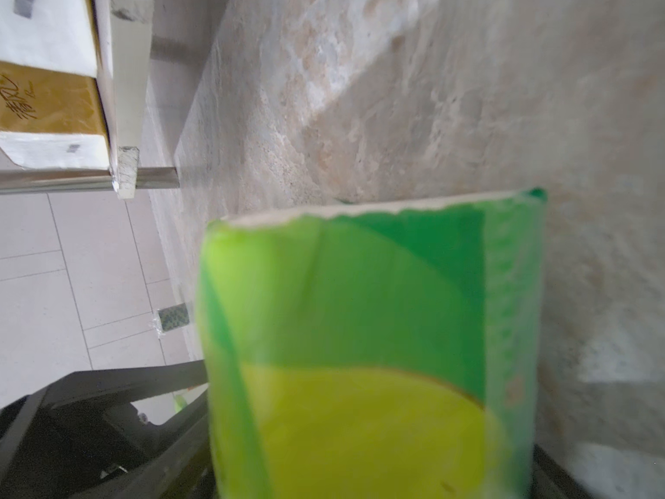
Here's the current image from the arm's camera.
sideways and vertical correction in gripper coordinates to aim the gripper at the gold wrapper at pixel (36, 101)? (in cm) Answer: left by 26.1 cm; up by 8.7 cm
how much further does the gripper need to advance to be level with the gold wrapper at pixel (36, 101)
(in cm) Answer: approx. 20.1 cm
